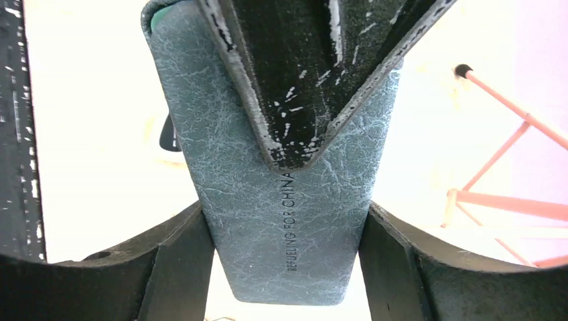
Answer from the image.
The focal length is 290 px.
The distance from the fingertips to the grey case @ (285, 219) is 0.036 m.
